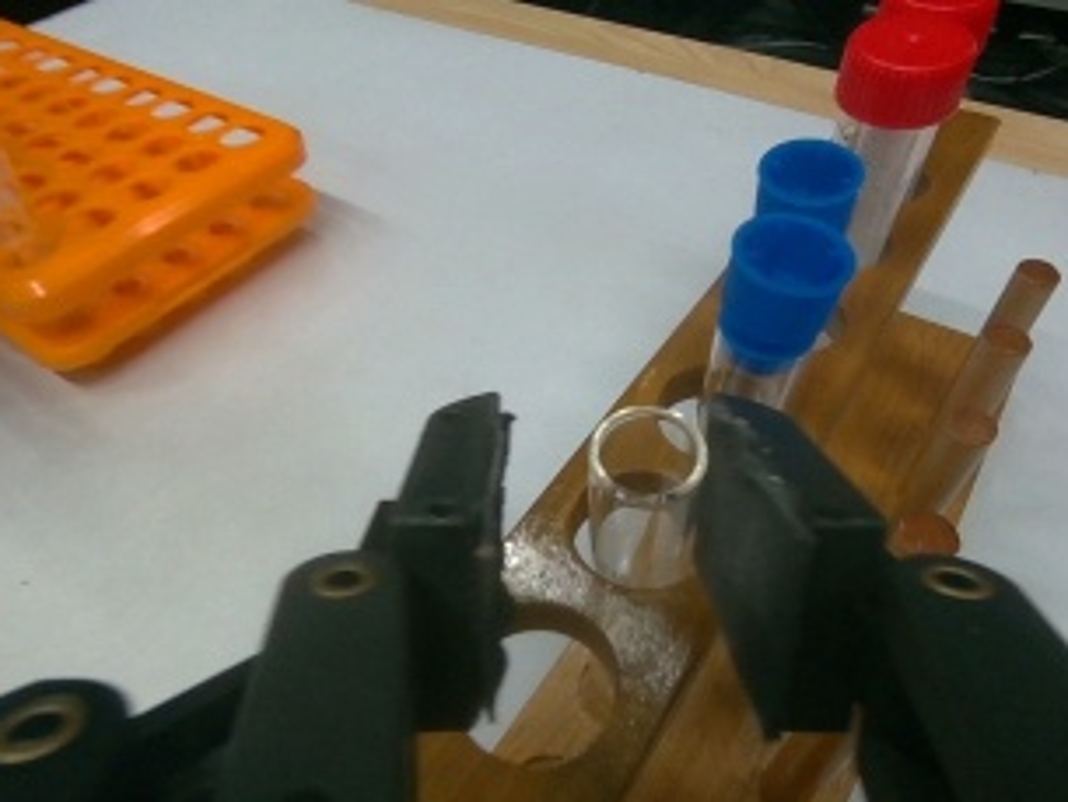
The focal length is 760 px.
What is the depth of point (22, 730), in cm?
5.7
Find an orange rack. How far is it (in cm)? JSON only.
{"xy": [148, 194], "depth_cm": 28.2}
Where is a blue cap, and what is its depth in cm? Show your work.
Pixel: (789, 271)
Opposite edges: (730, 269), (827, 317)
Span in pixels = √((827 - 730)² + (317 - 269)²) = 108 px
True span ≈ 1.4 cm
Depth = focal length · true span / span in pixels = 760 · 1.4 / 108 = 9.9 cm
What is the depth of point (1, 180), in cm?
23.1
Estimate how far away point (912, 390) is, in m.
0.229
